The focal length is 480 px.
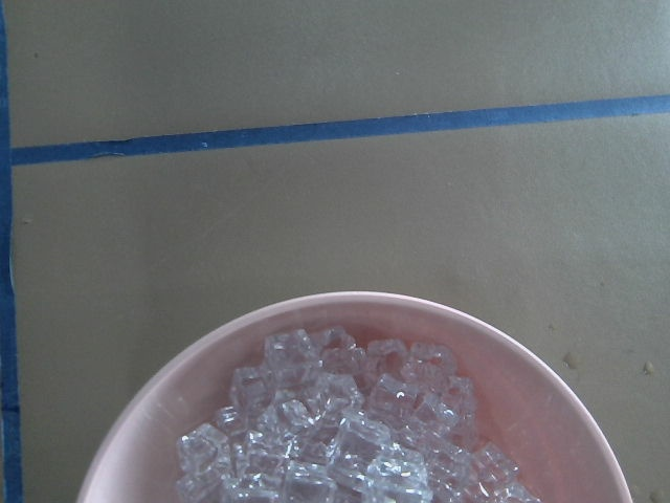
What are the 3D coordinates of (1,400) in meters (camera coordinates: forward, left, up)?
(0.267, 0.185, -0.083)

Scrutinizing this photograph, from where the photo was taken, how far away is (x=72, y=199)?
0.27 metres

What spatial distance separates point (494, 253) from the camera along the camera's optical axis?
0.28 m

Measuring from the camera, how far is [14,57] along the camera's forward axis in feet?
0.91

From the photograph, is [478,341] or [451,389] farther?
[451,389]

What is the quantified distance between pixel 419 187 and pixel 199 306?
0.467 feet

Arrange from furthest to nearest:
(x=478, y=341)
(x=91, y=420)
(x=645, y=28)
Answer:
1. (x=645, y=28)
2. (x=91, y=420)
3. (x=478, y=341)

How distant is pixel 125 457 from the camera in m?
0.18

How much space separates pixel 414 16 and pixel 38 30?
0.22m

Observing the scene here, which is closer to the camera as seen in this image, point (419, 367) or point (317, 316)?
point (317, 316)

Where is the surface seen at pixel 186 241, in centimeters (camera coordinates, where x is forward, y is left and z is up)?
(27.4, 8.5, 0.5)

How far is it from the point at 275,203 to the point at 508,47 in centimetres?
16.4

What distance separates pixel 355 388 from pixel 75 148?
206 mm

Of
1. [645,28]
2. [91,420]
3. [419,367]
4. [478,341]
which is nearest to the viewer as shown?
[478,341]

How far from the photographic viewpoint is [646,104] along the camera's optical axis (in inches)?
11.20

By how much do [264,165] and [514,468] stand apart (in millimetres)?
203

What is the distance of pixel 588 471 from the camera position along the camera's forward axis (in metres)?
0.18

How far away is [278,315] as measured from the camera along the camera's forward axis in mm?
183

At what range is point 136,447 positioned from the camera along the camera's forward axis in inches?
7.44

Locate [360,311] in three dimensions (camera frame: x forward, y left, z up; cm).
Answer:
(19.7, -1.0, -2.5)

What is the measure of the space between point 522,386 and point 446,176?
0.13 m

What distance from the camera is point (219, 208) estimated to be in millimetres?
276

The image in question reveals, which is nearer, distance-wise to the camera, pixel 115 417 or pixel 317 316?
pixel 317 316
